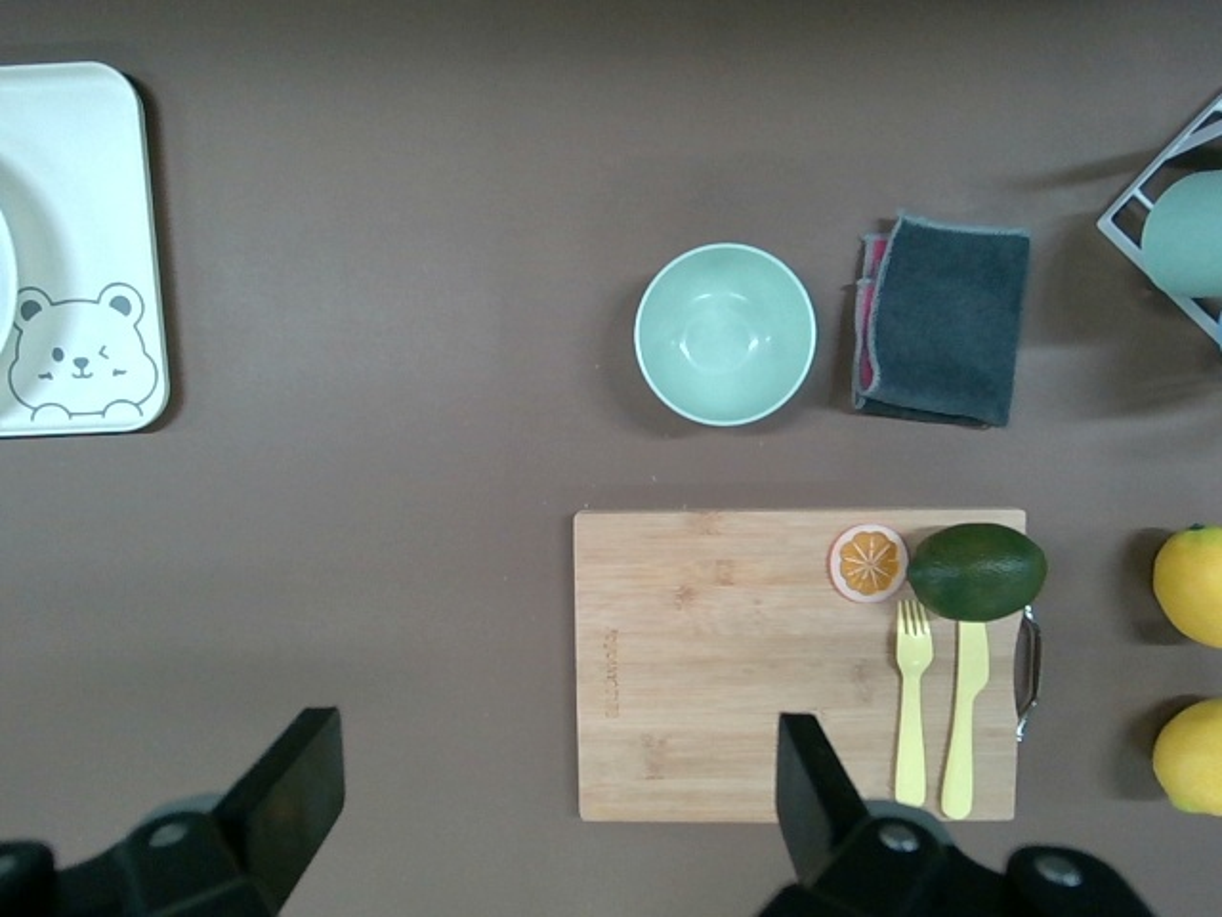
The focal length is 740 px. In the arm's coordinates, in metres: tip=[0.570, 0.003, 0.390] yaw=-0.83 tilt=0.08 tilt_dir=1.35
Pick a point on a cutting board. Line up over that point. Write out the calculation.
Cutting board: at (715, 625)
Going straight down, the gripper lands at: (619, 515)
Gap right in the picture ≈ 0.069 m
Gap up in the picture ≈ -0.083 m
Picture right, in the arm's axes = (cos(yaw), sin(yaw)) = (cos(-0.83), sin(-0.83)) = (0.675, -0.738)
Picture up, in the arm's axes = (-sin(yaw), cos(yaw)) = (0.738, 0.675)
Move = gap right · picture right + gap up · picture up = 0.069 · (0.675, -0.738) + (-0.083) · (0.738, 0.675) = (-0.015, -0.107) m
Target = tip + move = (0.570, 0.003) + (-0.015, -0.107) = (0.555, -0.104) m
Length of the move = √((-0.015)² + (-0.107)²) = 0.108 m
Lined up already (within 0.02 m)? 0.108 ≥ 0.02, so no
